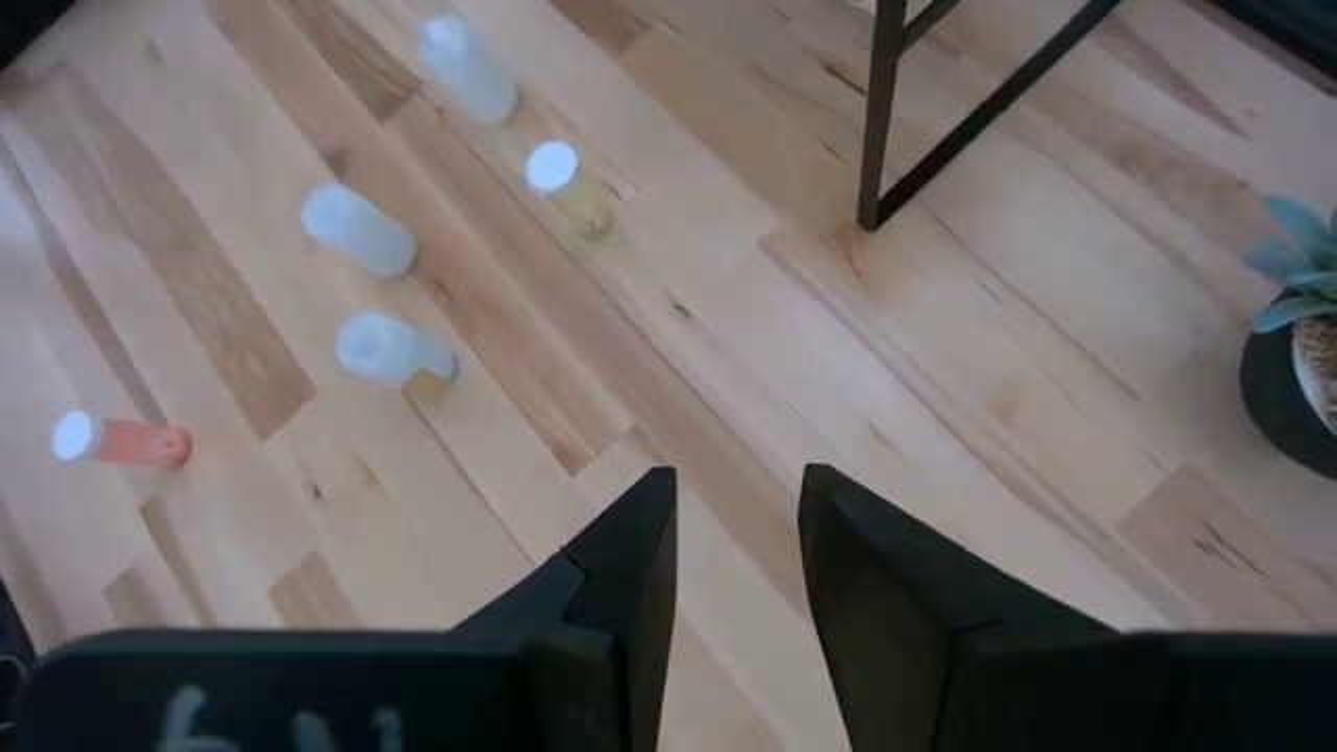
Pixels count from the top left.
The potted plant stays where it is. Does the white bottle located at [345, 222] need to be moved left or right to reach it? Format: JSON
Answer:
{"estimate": "right"}
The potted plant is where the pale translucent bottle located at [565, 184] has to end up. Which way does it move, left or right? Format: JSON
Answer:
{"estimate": "right"}
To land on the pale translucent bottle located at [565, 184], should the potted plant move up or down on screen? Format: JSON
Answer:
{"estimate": "up"}
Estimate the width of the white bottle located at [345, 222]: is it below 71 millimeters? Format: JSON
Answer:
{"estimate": true}
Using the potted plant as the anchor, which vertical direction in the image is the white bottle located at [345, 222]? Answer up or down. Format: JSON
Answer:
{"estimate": "up"}
